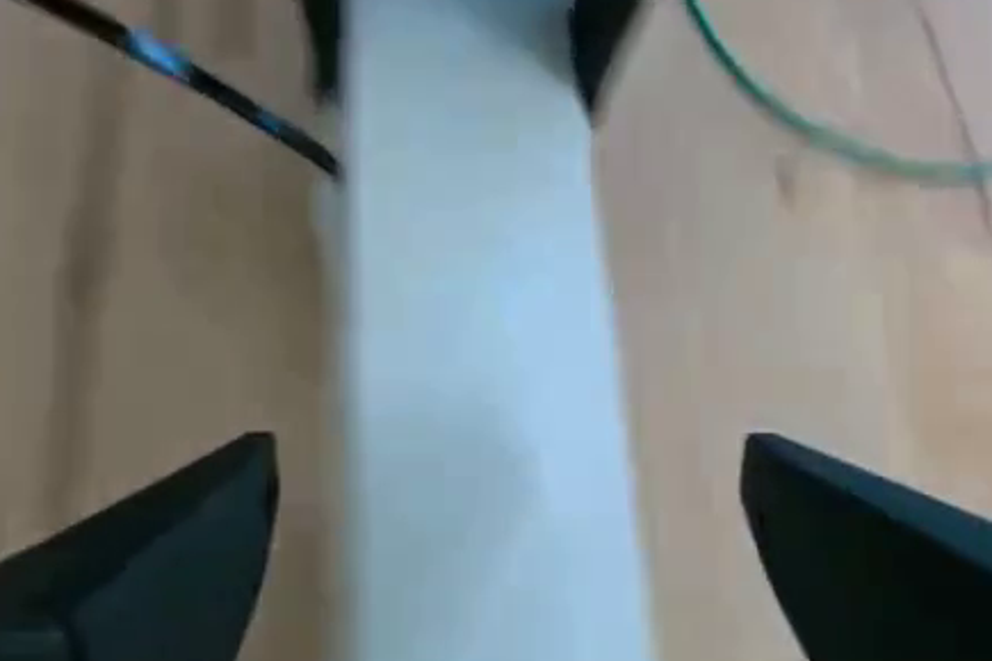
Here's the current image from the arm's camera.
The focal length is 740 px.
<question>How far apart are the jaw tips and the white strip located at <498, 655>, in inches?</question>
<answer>1.1</answer>
